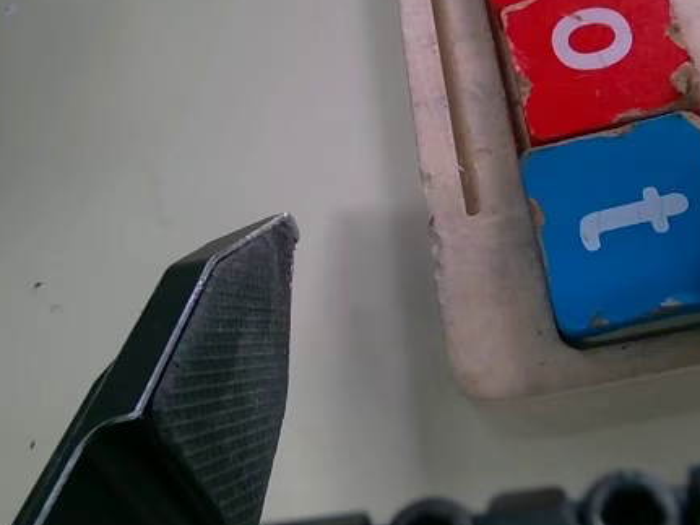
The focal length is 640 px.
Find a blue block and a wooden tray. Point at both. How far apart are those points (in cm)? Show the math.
Blue block: at (639, 225), depth ≈ 9.9 cm
Wooden tray: at (509, 355), depth ≈ 9.8 cm
Offset across the image ≈ 2.8 cm
Depth offset = 9.9 − 9.8 = 0.1 cm
Total distance = √(offset across the image² + depth offset²) = √(2.8² + 0.1²) = 2.8 cm
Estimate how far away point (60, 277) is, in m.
0.125
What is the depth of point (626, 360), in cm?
9.6
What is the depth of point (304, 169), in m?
0.126
